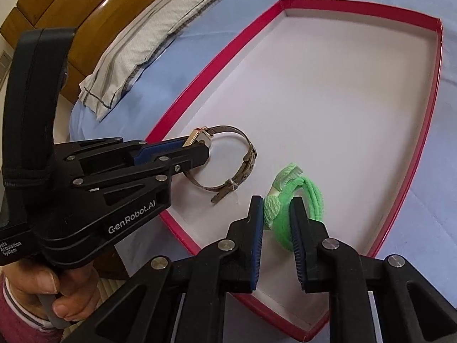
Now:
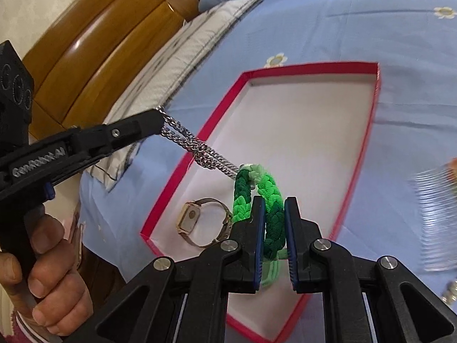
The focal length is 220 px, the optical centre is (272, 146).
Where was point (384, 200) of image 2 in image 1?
[446, 162]
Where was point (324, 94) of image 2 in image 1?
[376, 37]
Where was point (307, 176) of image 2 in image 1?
[358, 117]
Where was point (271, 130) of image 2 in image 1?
[312, 61]
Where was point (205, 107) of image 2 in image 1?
[226, 34]
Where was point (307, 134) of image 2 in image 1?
[357, 71]
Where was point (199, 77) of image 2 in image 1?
[221, 6]
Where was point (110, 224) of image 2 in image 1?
hidden
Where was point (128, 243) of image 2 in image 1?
hidden
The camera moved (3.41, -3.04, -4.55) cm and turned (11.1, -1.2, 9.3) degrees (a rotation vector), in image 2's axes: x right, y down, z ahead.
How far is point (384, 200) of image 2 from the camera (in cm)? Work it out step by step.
In image 1: (446, 162)
Lens distortion: too large to triangulate
Estimated depth ≈ 15.6 cm
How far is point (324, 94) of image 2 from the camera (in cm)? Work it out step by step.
In image 1: (376, 37)
Lens distortion: too large to triangulate
Estimated depth ≈ 25.6 cm
